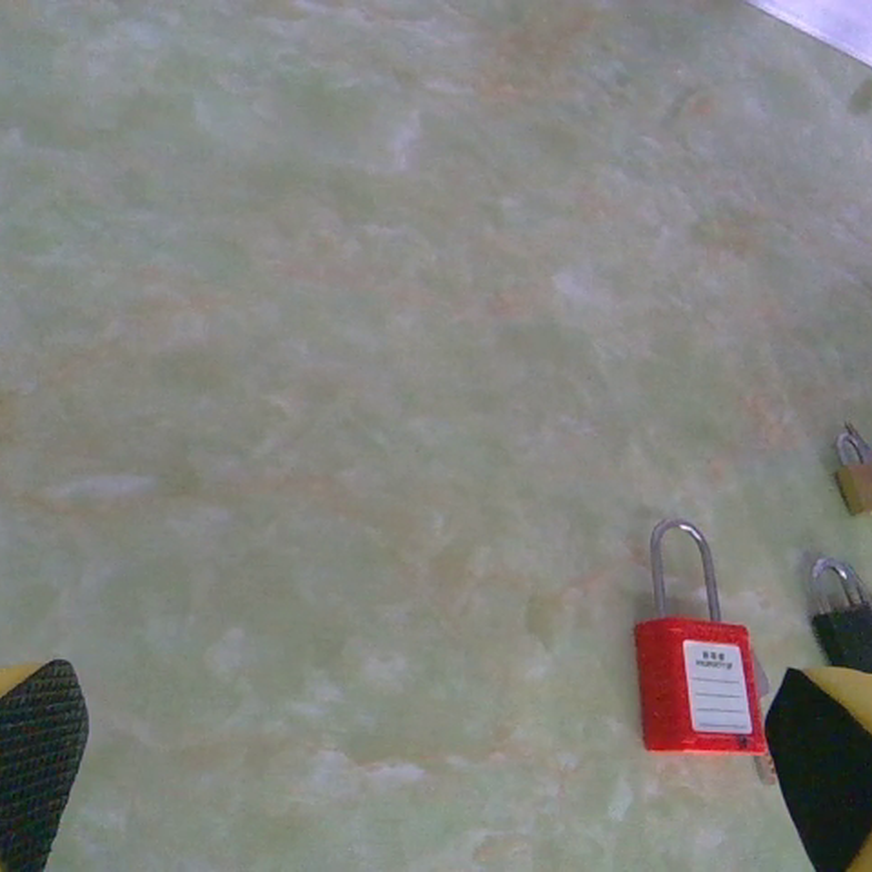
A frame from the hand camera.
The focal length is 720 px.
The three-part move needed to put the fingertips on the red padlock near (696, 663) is ten centimetres right, twelve centimetres down and eleven centimetres forward.
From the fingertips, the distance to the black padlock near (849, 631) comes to twenty-eight centimetres.
